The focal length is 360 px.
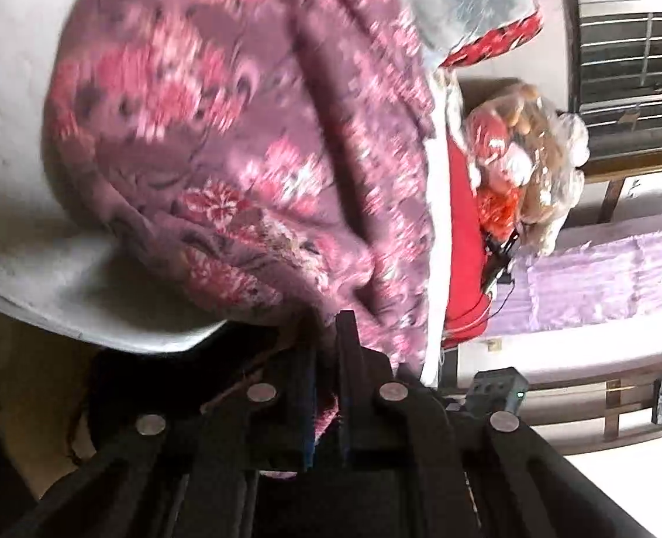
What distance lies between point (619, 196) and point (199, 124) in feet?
8.195

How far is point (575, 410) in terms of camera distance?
7.890 feet

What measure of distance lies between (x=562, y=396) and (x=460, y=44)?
2.910 metres

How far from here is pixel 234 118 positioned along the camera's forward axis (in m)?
0.157

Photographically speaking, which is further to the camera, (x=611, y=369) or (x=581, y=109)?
(x=611, y=369)

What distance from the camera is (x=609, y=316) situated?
192.6 cm

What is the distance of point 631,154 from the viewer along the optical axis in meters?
1.410

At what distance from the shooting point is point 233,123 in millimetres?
157

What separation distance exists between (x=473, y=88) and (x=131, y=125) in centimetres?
129.9

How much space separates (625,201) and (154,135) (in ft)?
8.328

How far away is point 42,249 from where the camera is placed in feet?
0.335

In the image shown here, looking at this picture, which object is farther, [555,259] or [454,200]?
[555,259]

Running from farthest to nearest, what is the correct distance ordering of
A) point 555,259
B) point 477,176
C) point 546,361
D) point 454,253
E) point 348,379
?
point 546,361
point 555,259
point 477,176
point 454,253
point 348,379

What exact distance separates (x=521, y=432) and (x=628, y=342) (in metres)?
3.166

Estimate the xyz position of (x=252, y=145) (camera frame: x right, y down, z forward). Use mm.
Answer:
(-39, -60, 167)

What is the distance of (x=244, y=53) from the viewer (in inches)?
6.28

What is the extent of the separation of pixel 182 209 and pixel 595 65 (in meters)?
1.575

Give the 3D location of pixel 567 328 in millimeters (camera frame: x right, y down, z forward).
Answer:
(1606, 450, 2066)

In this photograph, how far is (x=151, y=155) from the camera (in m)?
0.123

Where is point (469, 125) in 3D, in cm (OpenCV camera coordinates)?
(40.8, -41.0, 93.8)

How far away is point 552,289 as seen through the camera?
77.96 inches

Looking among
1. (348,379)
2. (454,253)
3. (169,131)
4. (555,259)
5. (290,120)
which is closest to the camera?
(348,379)

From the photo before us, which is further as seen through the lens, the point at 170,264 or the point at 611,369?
the point at 611,369
